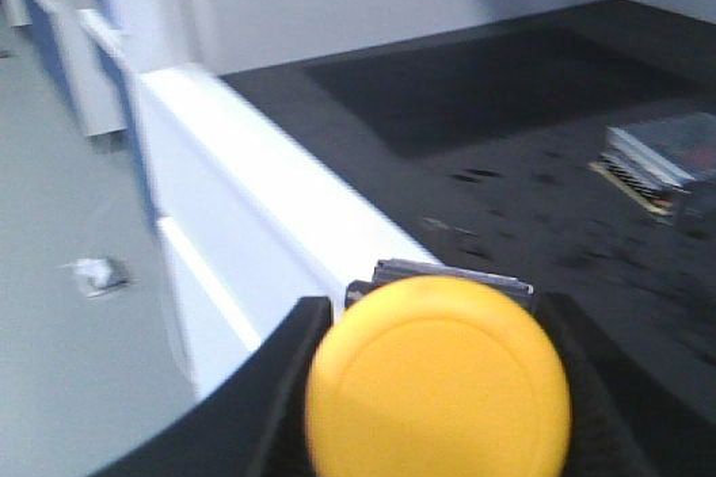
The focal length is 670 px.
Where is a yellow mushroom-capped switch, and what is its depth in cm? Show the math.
Location: (438, 392)
Opposite edges: (307, 400), (568, 400)
Apparent span = 568 − 307 = 261 px
Physical span ≈ 3.7 cm
Distance = focal length × physical span / apparent span = 670 × 3.7 / 261 = 9.5 cm
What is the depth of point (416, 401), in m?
0.10
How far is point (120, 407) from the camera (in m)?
1.44
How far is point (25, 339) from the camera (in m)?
1.61
